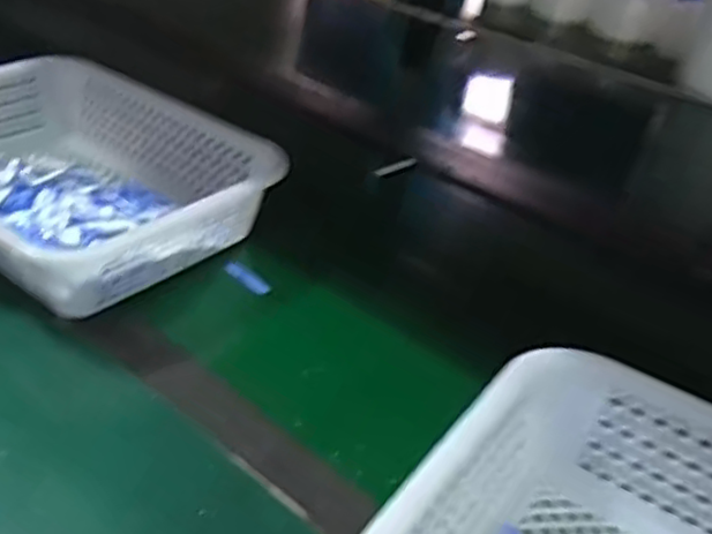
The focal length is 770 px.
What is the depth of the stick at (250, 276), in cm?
67.4
